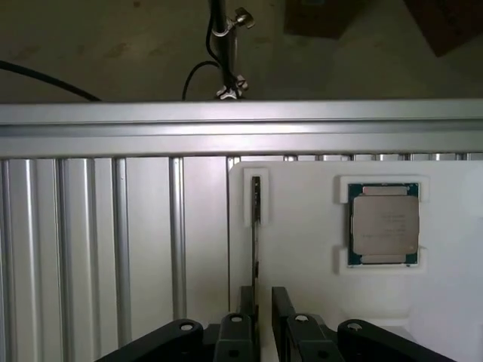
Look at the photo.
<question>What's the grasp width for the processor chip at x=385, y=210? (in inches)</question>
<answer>1.7 in</answer>
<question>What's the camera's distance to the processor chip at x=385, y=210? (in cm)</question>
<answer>18.6 cm</answer>
